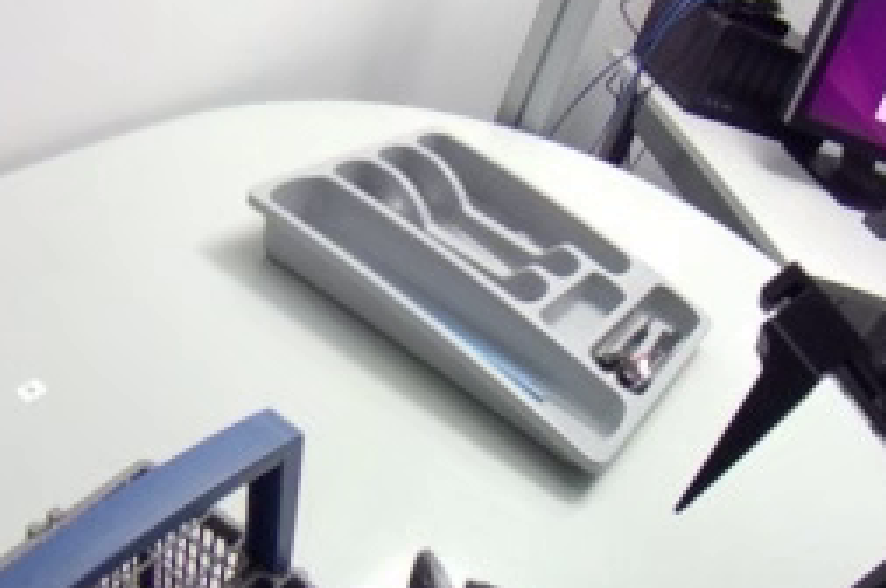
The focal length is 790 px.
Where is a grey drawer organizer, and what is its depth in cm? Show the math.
Position in the image: (414, 232)
Edges: (321, 167), (655, 397)
Span in pixels = sqrt((655 - 321)**2 + (397 - 167)**2) = 406 px
True span ~ 35.4 cm
Distance = focal length * true span / span in pixels = 790 * 35.4 / 406 = 68.9 cm
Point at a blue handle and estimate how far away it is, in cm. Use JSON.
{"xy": [253, 453], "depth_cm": 23.7}
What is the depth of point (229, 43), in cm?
82.2
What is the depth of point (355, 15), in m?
0.97
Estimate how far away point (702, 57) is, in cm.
129.2
